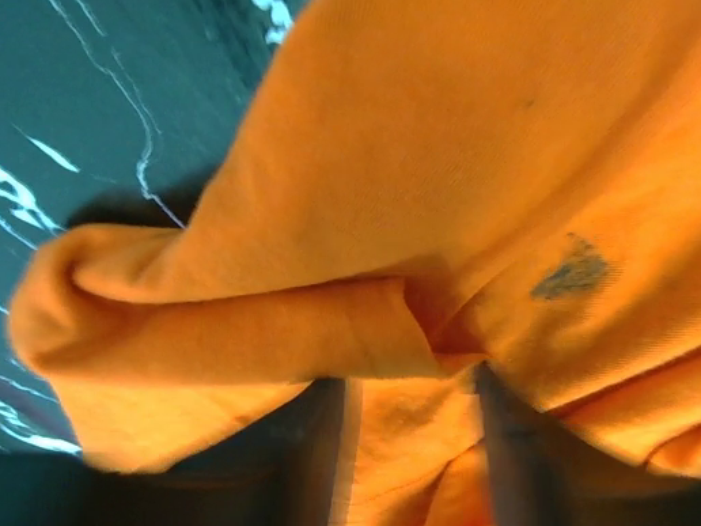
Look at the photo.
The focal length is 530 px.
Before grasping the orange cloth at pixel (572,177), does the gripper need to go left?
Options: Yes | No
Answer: No
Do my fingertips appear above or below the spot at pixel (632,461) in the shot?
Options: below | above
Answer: above
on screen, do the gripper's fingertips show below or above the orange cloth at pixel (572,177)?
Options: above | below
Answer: below
